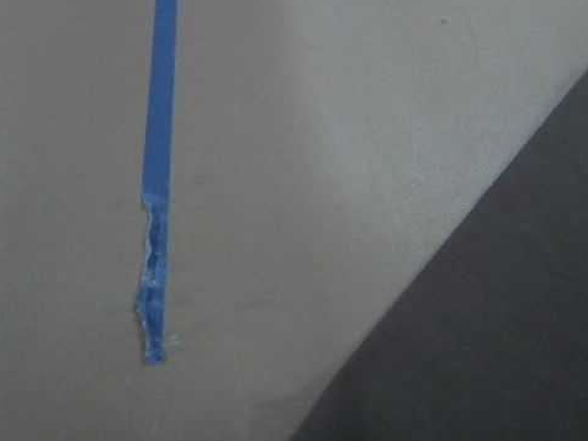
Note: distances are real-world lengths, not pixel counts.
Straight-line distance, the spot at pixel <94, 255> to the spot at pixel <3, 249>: 3.1 cm.
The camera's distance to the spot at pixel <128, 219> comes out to 19.9 cm.
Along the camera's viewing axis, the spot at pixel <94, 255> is 19.3 cm out.
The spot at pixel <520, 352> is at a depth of 18.3 cm.
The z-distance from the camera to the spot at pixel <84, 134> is 21.6 cm.
